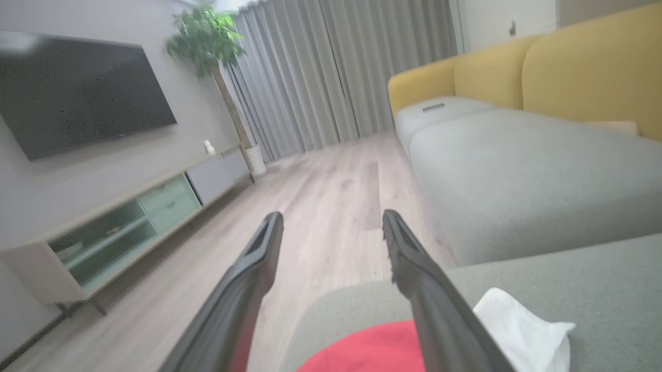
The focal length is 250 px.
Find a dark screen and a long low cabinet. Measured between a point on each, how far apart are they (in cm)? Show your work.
Dark screen: at (78, 93), depth ~ 164.3 cm
Long low cabinet: at (130, 222), depth ~ 165.8 cm
Gap across the image ~ 97.1 cm
Depth gap = 165.8 - 164.3 = 1.5 cm
Straight-line distance = sqrt(gap across the image**2 + depth gap**2) = sqrt(97.1**2 + 1.5**2) = 97.1 cm
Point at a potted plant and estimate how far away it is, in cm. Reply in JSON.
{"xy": [207, 41], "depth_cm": 271.1}
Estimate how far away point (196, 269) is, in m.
1.509
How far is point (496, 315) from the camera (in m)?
0.281
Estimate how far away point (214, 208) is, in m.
2.578
